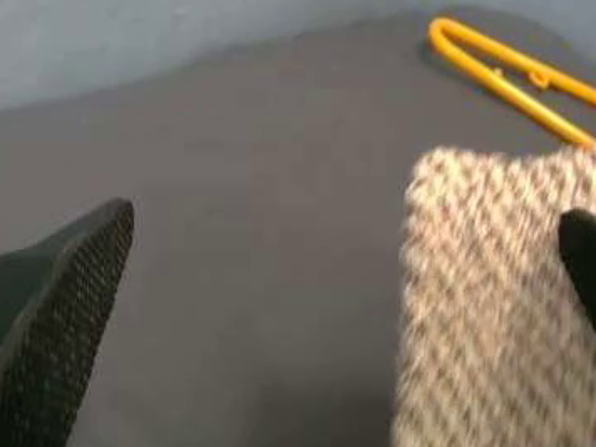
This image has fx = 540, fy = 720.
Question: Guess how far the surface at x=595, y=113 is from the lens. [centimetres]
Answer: 50.9

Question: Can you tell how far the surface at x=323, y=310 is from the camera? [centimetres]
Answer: 28.1

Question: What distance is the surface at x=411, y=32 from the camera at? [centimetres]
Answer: 51.3

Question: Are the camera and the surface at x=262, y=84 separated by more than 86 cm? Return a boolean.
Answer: False

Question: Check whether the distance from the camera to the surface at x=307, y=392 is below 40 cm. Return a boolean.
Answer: True

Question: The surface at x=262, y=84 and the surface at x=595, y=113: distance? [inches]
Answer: 12.8

